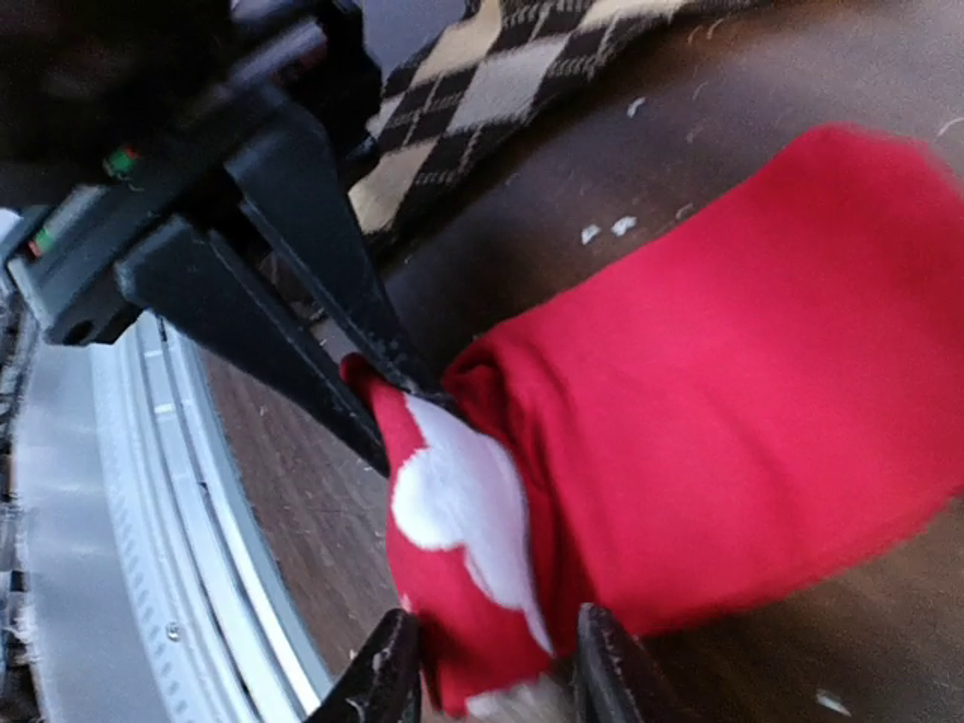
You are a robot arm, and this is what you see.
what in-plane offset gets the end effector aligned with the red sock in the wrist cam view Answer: 5 cm right and 4 cm up.
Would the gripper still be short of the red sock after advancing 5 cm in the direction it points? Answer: No.
